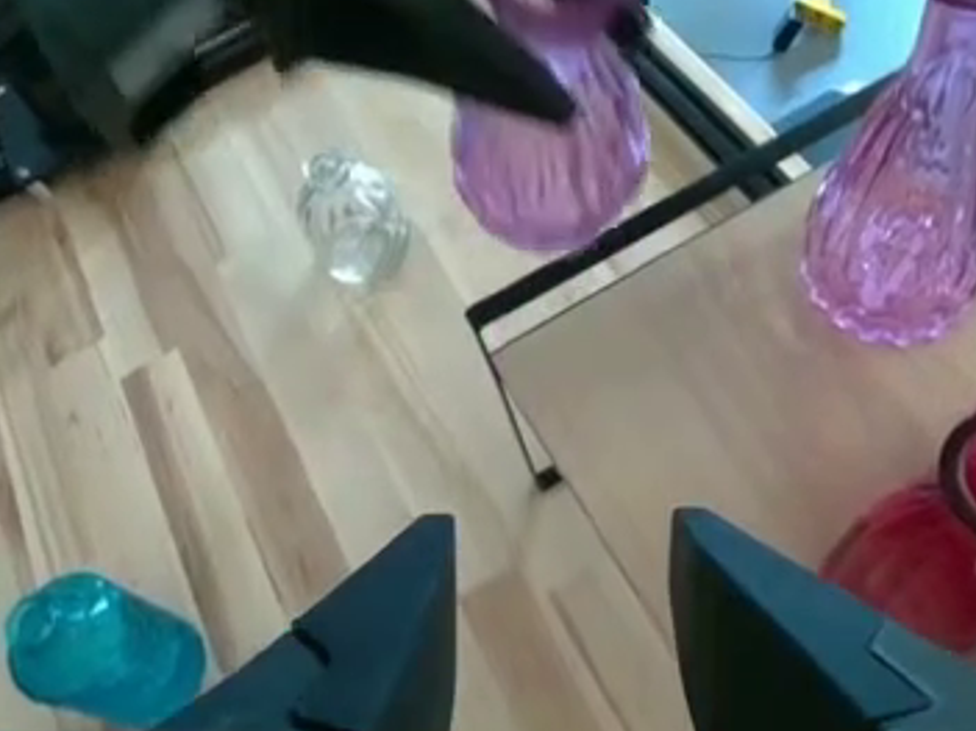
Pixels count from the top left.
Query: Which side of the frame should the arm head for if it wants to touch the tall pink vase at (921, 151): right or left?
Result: right
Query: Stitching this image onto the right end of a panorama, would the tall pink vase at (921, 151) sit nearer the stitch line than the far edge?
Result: no
